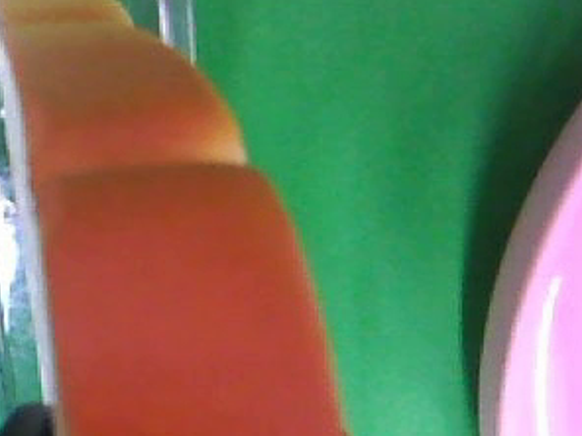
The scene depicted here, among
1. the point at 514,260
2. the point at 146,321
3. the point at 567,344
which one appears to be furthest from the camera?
the point at 567,344

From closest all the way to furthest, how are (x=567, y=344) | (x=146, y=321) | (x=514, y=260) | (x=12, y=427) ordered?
(x=146, y=321), (x=12, y=427), (x=514, y=260), (x=567, y=344)

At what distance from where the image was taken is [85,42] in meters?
0.105

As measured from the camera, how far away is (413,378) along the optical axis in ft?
0.705

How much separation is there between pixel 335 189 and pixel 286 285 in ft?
0.422

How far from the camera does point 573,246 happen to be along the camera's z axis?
7.90 inches

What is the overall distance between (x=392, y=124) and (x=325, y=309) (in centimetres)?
4.1

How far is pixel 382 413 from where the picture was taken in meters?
0.216

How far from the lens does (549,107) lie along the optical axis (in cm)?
20.3

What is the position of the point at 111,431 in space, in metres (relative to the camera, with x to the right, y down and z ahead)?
(-0.012, 0.014, 0.064)

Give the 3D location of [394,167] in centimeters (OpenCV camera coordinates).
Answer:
(2.1, -1.0, 20.0)

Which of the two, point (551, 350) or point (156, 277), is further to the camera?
point (551, 350)

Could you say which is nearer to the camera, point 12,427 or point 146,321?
point 146,321

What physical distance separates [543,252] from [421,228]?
32 millimetres

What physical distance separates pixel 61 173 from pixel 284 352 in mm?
24

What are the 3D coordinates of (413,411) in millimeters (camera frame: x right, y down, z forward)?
(26, 42, 217)

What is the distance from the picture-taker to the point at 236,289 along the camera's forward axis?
6.9cm

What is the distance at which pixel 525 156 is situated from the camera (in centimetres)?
20.5

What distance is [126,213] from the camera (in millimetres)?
72

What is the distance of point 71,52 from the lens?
0.329 ft

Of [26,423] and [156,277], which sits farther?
[26,423]
